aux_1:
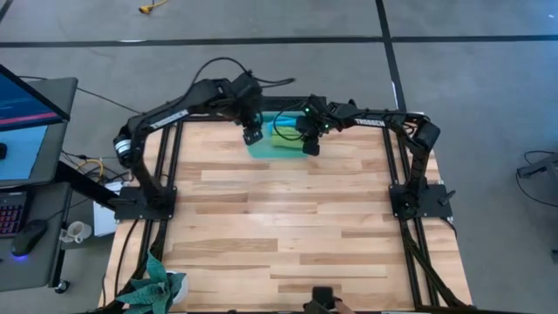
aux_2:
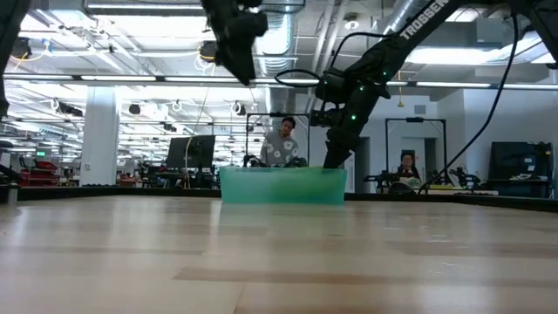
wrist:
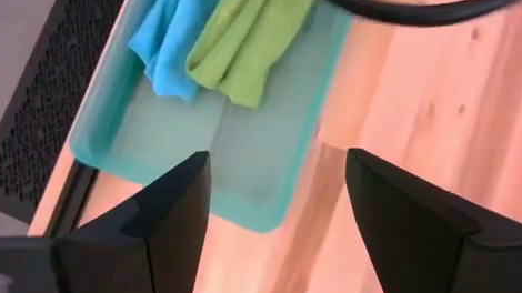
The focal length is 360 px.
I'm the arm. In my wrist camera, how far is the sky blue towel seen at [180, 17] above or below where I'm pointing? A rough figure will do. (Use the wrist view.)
20 millimeters up

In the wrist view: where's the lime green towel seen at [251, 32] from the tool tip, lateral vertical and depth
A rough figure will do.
4 millimeters to the left, 6 millimeters up and 221 millimeters forward

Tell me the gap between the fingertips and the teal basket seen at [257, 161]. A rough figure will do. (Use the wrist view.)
230 millimeters

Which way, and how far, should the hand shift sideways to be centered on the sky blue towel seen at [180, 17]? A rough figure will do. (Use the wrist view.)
64 millimeters to the left

